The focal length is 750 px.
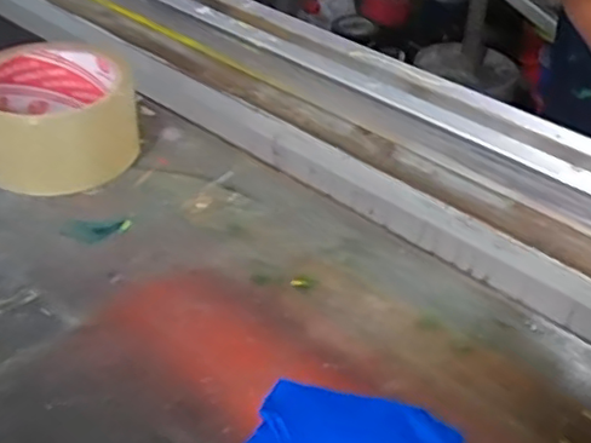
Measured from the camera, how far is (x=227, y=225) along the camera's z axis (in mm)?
410

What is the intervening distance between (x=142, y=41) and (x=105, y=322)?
0.919 ft

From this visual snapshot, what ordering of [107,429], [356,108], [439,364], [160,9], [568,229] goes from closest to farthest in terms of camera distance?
[107,429]
[439,364]
[568,229]
[356,108]
[160,9]

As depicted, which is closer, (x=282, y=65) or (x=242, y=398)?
(x=242, y=398)

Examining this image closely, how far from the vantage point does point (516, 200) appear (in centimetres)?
43.0

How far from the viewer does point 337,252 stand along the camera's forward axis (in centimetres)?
39.7

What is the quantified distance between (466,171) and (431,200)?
0.096 feet

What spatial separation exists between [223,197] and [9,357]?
148mm

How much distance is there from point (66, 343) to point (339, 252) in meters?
0.145

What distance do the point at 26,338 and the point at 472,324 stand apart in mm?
209

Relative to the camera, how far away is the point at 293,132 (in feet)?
1.597

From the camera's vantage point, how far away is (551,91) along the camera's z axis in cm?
125.1

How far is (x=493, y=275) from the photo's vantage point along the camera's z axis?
43.4 centimetres

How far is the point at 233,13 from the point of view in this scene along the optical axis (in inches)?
21.57

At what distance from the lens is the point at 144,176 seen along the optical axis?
43.4cm

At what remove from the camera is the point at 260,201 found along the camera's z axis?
0.427 m

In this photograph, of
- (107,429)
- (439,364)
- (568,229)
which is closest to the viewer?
(107,429)

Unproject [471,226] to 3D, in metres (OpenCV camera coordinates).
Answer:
(0.100, 0.003, 0.426)

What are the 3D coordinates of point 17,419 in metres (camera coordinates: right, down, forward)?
(-0.113, 0.081, 0.306)

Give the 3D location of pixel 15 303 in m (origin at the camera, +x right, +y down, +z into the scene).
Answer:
(-0.132, 0.038, 0.353)

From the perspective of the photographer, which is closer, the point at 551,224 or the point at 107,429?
the point at 107,429

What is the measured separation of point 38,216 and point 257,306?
13.4 cm

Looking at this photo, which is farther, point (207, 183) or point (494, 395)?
point (207, 183)
